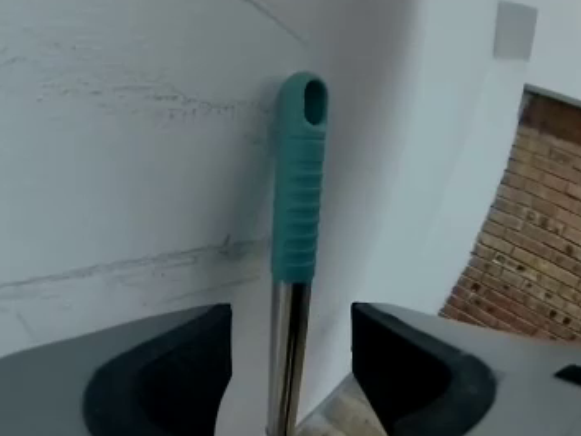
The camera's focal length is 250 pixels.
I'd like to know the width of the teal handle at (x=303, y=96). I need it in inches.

Just about 0.8 in.

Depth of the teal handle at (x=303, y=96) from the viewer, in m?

That's 0.111 m.

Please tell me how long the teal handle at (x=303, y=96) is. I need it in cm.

9.9 cm, roughly.

